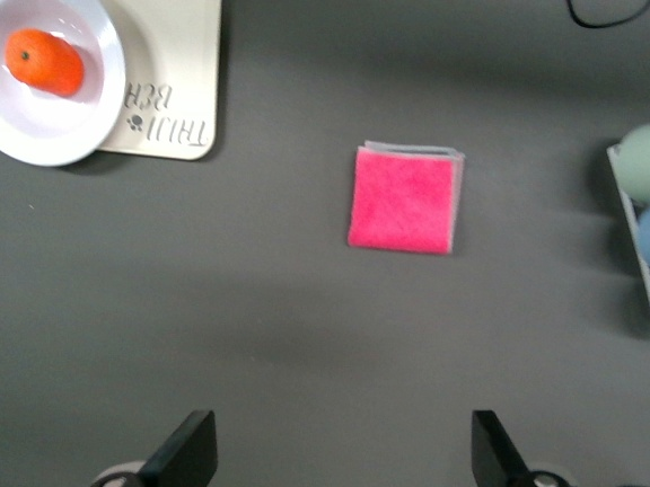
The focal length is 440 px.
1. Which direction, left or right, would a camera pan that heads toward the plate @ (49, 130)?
left
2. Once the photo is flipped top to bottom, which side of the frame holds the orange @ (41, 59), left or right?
left
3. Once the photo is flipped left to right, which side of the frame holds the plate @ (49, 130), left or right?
right
